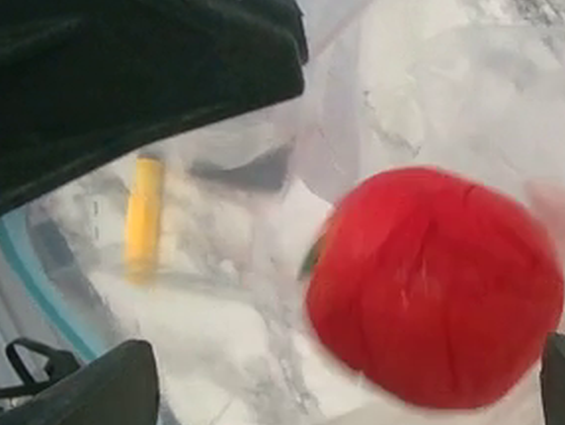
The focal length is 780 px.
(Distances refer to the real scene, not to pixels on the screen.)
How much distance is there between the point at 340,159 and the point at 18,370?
11.72 inches

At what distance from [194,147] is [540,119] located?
0.245 m

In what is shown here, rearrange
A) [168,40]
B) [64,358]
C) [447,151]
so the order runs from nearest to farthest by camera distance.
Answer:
[168,40] → [447,151] → [64,358]

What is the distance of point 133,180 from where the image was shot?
1.808 feet

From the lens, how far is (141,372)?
0.456ft

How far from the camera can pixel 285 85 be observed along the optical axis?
13.1cm

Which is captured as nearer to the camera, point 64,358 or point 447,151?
point 447,151

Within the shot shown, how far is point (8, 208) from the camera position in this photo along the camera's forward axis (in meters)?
0.130

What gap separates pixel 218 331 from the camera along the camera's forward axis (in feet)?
1.504

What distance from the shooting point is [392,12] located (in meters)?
0.424

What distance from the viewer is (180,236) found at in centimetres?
50.4

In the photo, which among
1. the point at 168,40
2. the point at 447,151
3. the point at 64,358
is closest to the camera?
the point at 168,40

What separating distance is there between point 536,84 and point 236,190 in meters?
0.198

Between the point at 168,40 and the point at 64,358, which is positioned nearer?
the point at 168,40

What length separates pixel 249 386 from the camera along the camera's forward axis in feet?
1.408

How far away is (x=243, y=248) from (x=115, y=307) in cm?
12.4

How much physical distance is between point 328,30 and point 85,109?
34.5 centimetres

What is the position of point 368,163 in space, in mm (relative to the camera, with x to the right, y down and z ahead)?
(46, -26, 408)

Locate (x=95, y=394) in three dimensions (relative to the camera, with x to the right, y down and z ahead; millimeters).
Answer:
(-27, 27, 118)

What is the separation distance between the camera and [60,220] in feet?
2.005

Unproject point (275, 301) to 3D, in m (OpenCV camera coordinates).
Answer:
(-0.003, 0.049, 0.432)

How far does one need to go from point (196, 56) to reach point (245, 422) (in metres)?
0.332
